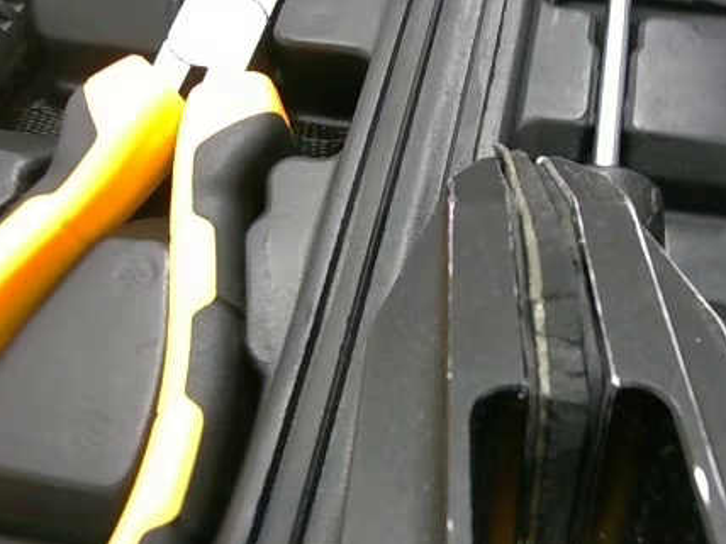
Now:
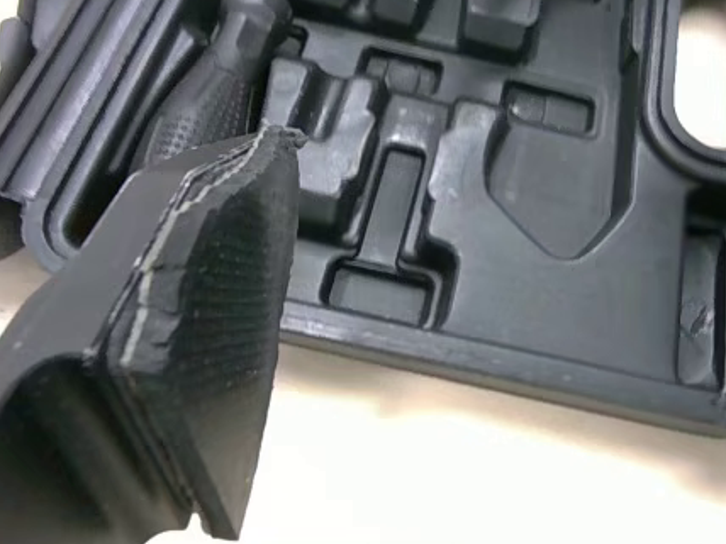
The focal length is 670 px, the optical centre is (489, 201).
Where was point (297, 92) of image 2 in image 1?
hidden
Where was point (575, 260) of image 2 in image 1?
out of view
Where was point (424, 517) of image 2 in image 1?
out of view
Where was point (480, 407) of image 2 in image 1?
out of view
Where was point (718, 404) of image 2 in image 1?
out of view
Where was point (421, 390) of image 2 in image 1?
out of view
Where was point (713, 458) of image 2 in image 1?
out of view
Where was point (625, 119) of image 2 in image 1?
out of view
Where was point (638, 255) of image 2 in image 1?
out of view
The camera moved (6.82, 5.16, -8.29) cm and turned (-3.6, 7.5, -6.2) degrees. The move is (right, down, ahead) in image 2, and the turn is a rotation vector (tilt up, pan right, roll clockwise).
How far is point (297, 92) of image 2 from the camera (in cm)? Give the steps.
Match in image 1: hidden, so can't triangulate
Estimated depth ≈ 18.1 cm
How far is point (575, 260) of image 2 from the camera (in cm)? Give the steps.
Match in image 1: out of view, so can't triangulate
Estimated depth ≈ 17.2 cm
